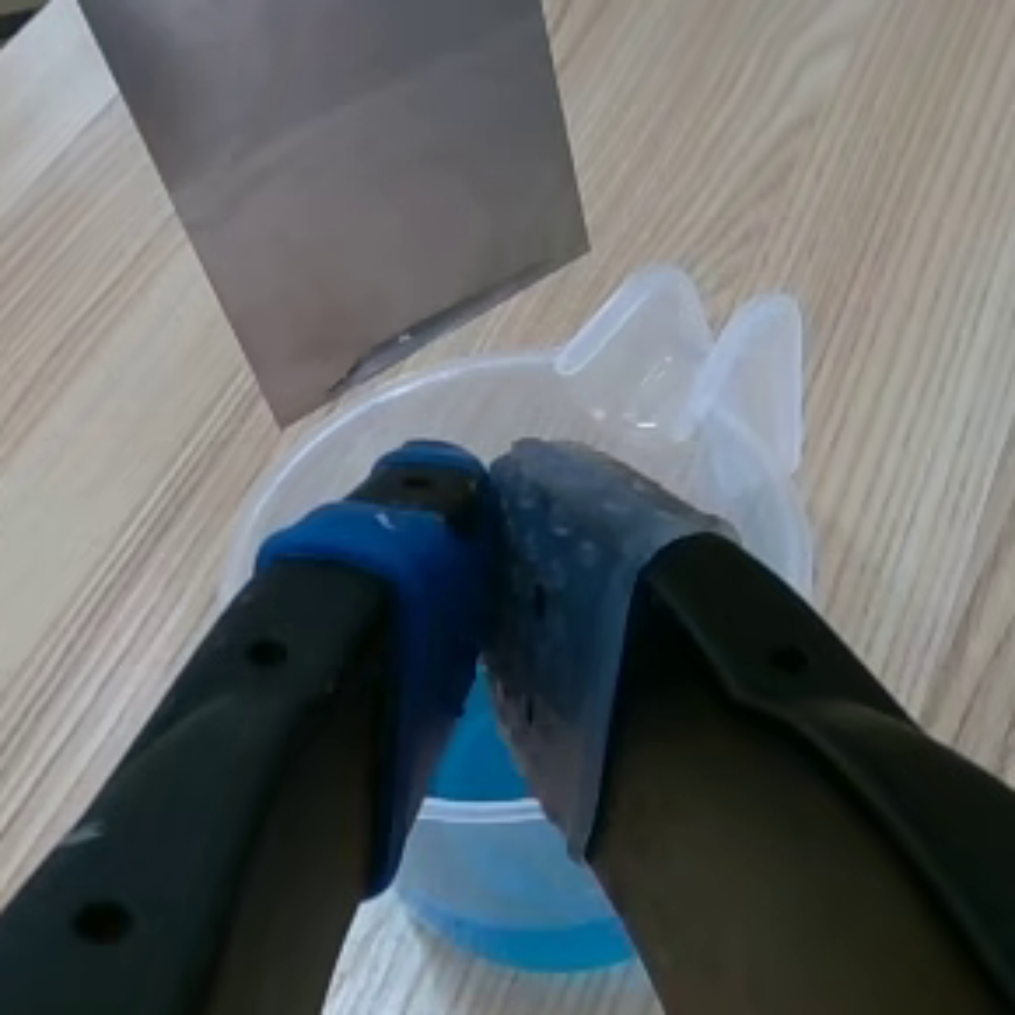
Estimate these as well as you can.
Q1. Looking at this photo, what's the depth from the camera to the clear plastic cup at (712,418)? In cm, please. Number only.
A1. 23.6

